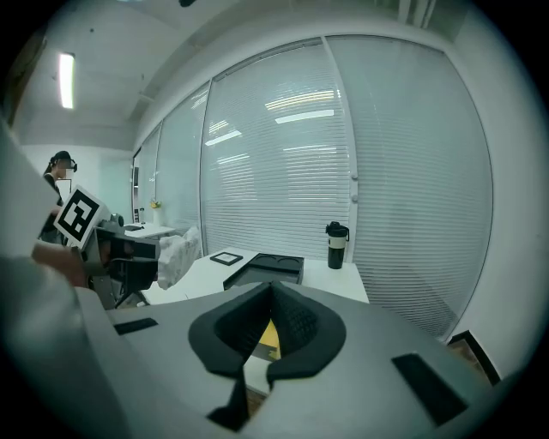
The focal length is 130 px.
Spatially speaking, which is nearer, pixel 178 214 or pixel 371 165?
pixel 371 165

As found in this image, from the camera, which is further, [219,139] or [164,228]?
[164,228]

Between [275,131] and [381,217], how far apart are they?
72.7 cm

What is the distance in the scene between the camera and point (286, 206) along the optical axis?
0.695 metres

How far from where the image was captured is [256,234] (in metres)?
0.784

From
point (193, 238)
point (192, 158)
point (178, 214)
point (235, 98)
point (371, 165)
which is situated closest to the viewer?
point (193, 238)

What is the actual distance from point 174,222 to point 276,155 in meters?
1.255

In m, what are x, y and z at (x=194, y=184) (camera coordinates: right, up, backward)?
(-0.686, 0.273, -0.988)

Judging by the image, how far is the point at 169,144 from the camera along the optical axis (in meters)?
1.182

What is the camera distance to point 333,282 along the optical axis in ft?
1.421

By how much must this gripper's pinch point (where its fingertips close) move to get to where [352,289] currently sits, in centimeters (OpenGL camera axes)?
(27.5, -19.9, -26.8)

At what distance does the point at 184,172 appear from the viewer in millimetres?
1048

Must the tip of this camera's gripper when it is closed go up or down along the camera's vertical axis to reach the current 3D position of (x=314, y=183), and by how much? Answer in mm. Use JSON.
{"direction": "up", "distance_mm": 219}

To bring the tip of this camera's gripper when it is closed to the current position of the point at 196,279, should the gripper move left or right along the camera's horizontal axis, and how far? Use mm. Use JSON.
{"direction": "left", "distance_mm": 310}

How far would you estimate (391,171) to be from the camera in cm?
47.2

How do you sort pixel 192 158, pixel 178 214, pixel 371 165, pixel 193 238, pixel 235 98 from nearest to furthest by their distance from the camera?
pixel 193 238 → pixel 371 165 → pixel 235 98 → pixel 192 158 → pixel 178 214

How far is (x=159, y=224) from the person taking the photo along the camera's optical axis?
1.274 meters

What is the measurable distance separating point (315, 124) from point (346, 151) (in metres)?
0.221

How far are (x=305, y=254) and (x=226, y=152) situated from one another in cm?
85.1

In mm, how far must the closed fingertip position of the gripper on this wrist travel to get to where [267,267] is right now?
353

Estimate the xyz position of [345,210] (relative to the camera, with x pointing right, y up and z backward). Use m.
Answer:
(0.342, 0.030, -0.581)

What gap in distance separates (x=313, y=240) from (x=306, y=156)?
44.1 centimetres

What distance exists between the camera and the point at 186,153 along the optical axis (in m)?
1.023

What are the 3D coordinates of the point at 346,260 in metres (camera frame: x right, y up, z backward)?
(0.355, -0.217, -0.578)

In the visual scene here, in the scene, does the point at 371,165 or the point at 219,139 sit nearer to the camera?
the point at 371,165

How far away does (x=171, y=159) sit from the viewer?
1.156 m

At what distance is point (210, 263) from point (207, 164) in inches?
29.80
